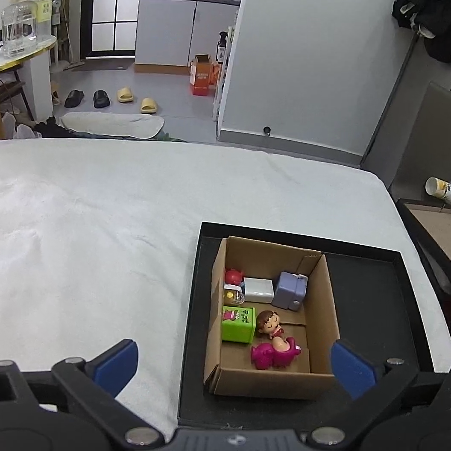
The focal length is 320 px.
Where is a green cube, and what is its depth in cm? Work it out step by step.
Location: (237, 323)
Edge pixels: (236, 342), (240, 306)
Apparent size = √((240 - 236)² + (342 - 306)²) = 36 px
Physical size ≈ 4.4 cm
Depth = focal length × physical size / apparent size = 320 × 4.4 / 36 = 39.1 cm
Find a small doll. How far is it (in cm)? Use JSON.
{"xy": [268, 322], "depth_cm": 40.0}
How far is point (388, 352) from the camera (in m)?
0.442
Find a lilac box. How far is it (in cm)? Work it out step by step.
Location: (290, 290)
Edge pixels: (285, 309), (295, 274)
Apparent size = √((295 - 285)² + (309 - 274)²) = 36 px
Physical size ≈ 5.1 cm
Depth = focal length × physical size / apparent size = 320 × 5.1 / 36 = 45.3 cm
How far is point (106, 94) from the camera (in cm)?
167.2
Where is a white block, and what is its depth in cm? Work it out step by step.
Location: (258, 290)
Edge pixels: (243, 288), (274, 292)
Apparent size = √((274 - 243)² + (292 - 288)²) = 31 px
Physical size ≈ 4.3 cm
Depth = focal length × physical size / apparent size = 320 × 4.3 / 31 = 44.4 cm
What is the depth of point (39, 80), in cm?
121.4
